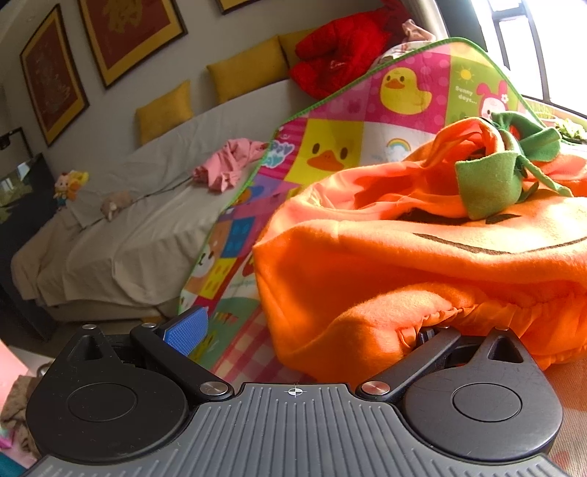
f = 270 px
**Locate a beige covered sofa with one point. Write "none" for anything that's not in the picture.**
column 128, row 239

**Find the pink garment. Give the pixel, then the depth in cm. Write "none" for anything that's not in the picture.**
column 228, row 165, 90.1 cm

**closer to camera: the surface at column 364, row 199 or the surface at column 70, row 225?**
the surface at column 364, row 199

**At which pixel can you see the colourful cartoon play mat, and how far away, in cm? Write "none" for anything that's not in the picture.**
column 330, row 147, 65.8 cm

